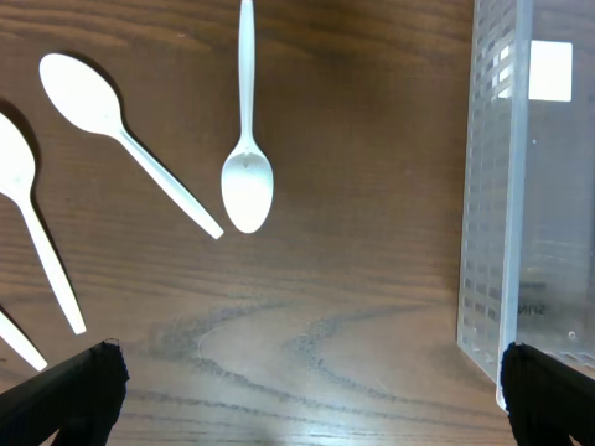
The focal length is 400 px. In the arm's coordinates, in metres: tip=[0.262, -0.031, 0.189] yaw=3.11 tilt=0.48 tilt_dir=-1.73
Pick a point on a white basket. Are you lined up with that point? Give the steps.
White basket: pixel (583, 258)
Spot straight below the gripper: (288, 276)
Offset right in the image: about 0.227 m
Offset up in the image: about 0.015 m
Image right, in the arm's axes = (cos(yaw), sin(yaw)) = (cos(3.11), sin(3.11)) = (-1.000, 0.032)
Image up, in the arm's axes = (-sin(yaw), cos(yaw)) = (-0.032, -1.000)
Move = offset right * image right + offset up * image up = 0.227 * (-1.000, 0.032) + 0.015 * (-0.032, -1.000) = (-0.227, -0.008) m
Goal = tip + move = (0.262, -0.031) + (-0.227, -0.008) = (0.035, -0.039) m
Length of the move = sqrt((-0.227)^2 + (-0.008)^2) = 0.227 m
Lined up (within 0.02 m)? 0.227 >= 0.02, so no
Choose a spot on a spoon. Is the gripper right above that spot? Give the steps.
Spoon: pixel (84, 98)
Spot straight below the gripper: (288, 276)
Offset right in the image: about -0.146 m
Offset up in the image: about 0.124 m
Image right, in the arm's axes = (cos(yaw), sin(yaw)) = (cos(3.11), sin(3.11)) = (-1.000, 0.032)
Image up, in the arm's axes = (-sin(yaw), cos(yaw)) = (-0.032, -1.000)
Move = offset right * image right + offset up * image up = -0.146 * (-1.000, 0.032) + 0.124 * (-0.032, -1.000) = (0.142, -0.129) m
Goal = tip + move = (0.262, -0.031) + (0.142, -0.129) = (0.404, -0.160) m
Length of the move = sqrt(0.142^2 + (-0.129)^2) = 0.192 m
Lined up (within 0.02 m)? 0.192 >= 0.02, so no
